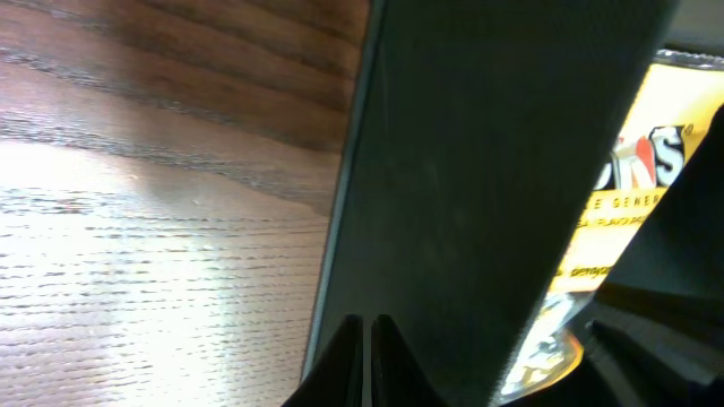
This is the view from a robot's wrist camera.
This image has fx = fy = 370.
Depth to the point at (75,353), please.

It's about 11.5cm away.

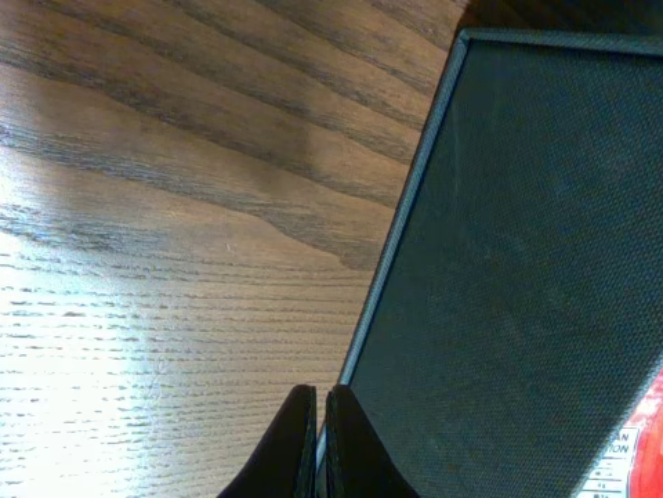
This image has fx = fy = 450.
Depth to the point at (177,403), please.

It's about 14.1cm away.

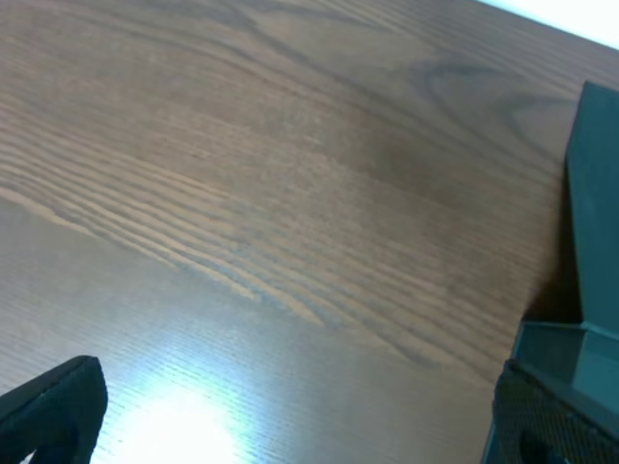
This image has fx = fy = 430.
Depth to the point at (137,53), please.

It's about 40.5cm away.

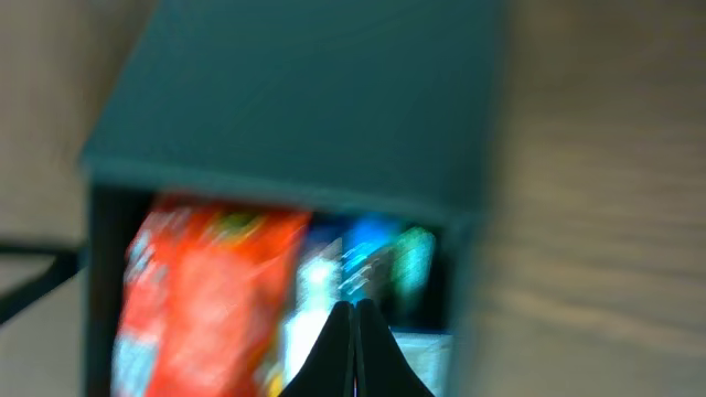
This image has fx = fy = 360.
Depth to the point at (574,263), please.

It's about 20.9cm away.

